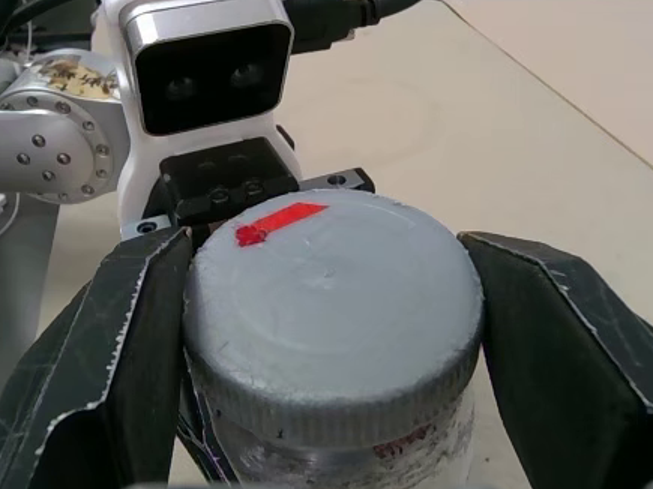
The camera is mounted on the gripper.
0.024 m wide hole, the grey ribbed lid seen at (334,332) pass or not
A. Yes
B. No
B. No

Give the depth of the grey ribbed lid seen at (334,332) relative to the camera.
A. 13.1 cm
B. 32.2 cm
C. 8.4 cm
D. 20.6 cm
C. 8.4 cm

